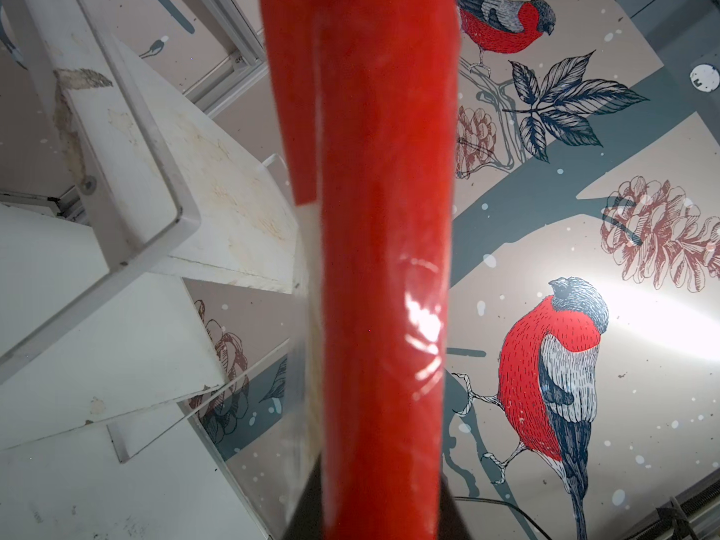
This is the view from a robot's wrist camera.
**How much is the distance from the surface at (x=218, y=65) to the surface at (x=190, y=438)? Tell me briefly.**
That's roughly 56.9 centimetres.

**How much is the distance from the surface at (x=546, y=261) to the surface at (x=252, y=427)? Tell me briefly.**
That's roughly 58.3 centimetres.

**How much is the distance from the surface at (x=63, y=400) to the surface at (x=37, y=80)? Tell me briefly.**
That's roughly 20.8 centimetres.

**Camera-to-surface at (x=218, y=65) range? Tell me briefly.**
The camera is 56.7 centimetres from the surface at (x=218, y=65).

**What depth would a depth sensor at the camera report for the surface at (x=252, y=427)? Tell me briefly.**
Somewhere near 63.7 centimetres.

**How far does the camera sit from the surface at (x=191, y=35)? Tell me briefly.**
Somewhere near 49.4 centimetres.

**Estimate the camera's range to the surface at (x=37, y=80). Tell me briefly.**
15.4 centimetres from the camera.

